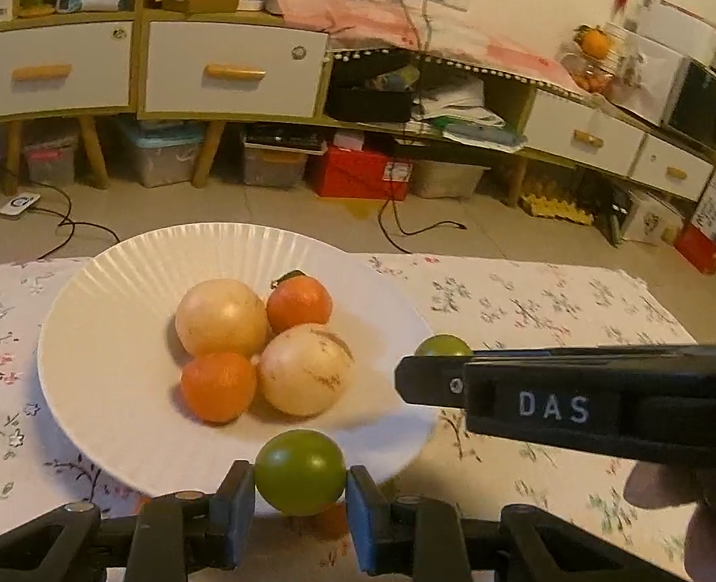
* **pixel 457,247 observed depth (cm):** 114.4
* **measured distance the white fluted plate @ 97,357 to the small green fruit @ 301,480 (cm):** 14.7
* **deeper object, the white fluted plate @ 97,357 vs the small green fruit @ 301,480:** white fluted plate
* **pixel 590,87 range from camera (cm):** 136.5
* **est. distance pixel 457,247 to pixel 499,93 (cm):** 45.2
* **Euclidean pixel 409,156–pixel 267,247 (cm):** 92.6
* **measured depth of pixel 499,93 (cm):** 121.9
